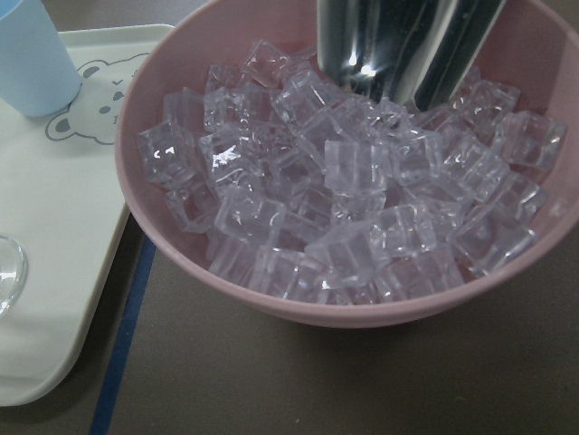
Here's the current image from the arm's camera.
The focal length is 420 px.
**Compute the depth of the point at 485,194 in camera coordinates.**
Roughly 6.8 inches

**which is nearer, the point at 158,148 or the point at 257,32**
The point at 158,148

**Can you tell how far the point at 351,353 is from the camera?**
Roughly 8.4 inches

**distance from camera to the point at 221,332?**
Roughly 9.1 inches

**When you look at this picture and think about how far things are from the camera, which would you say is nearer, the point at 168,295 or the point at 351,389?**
The point at 351,389

